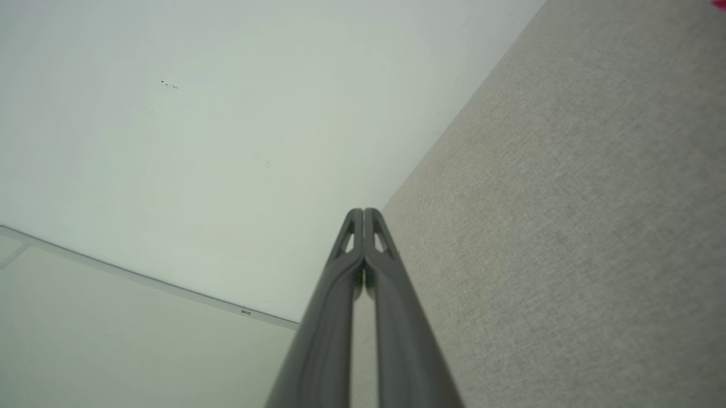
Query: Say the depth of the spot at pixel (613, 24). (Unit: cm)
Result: About 19.9cm.
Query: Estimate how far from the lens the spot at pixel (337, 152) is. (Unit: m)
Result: Around 0.653m.
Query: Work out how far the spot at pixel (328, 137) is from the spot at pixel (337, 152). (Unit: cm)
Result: Best guess: 4.3cm.
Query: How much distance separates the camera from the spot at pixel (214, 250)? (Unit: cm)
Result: I'd say 89.1cm.
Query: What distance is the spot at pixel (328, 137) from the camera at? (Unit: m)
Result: Looks like 0.632m.
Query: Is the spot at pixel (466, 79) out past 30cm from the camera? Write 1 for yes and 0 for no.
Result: 1
